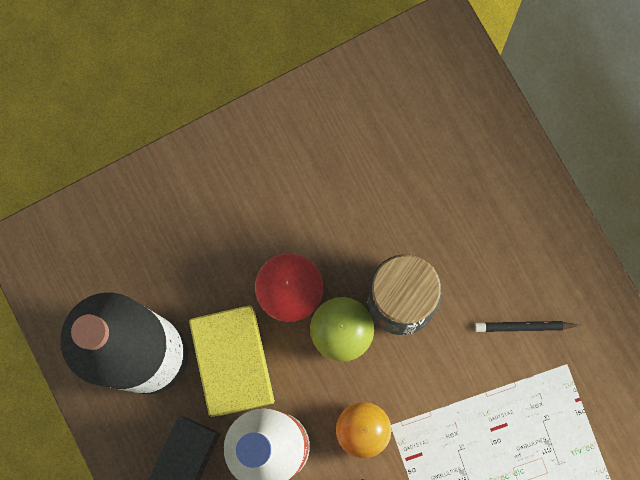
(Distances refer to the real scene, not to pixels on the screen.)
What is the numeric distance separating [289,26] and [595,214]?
62.4cm

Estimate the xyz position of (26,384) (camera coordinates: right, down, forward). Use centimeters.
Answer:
(-48.9, 24.1, 194.3)

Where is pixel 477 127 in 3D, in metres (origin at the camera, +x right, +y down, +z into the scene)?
(0.183, -0.131, 1.357)

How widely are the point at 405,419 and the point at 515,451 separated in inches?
4.98

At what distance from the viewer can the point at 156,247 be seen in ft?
4.412

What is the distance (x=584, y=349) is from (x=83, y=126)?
1044mm

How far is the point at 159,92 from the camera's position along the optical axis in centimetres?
201.9

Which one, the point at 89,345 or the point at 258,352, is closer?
the point at 89,345

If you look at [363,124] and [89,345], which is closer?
[89,345]

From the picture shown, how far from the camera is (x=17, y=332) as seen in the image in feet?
6.422

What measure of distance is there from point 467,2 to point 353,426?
1.700 ft

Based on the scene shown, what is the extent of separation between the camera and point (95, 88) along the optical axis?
6.639 feet

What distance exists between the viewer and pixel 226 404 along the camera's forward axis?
1276mm

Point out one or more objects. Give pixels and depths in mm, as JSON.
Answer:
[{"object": "bottle", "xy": [266, 446], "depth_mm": 1007}]

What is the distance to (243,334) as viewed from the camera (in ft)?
4.225

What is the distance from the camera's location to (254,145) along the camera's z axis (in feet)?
4.466

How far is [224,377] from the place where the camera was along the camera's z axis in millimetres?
1281
